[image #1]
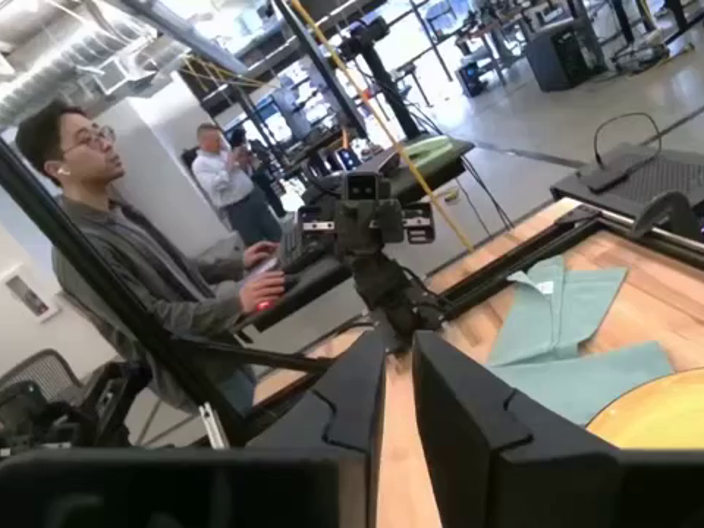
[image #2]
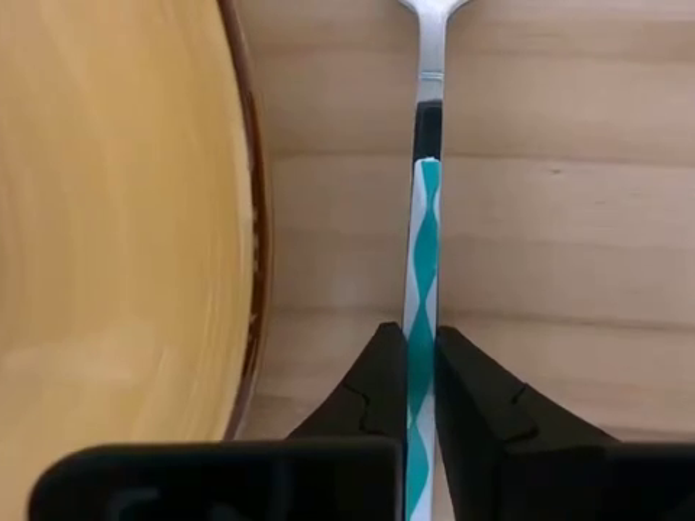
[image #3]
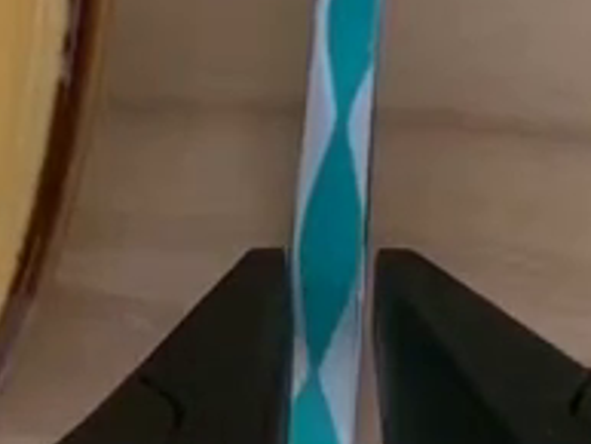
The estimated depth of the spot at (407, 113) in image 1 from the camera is 1.55 m.
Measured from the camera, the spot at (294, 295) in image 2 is 0.12 m away.
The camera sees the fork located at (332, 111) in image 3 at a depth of 0.11 m.
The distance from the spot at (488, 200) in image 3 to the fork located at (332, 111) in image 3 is 0.02 m.
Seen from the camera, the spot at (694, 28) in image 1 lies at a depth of 3.96 m.
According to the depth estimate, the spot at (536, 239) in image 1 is 0.85 m from the camera.
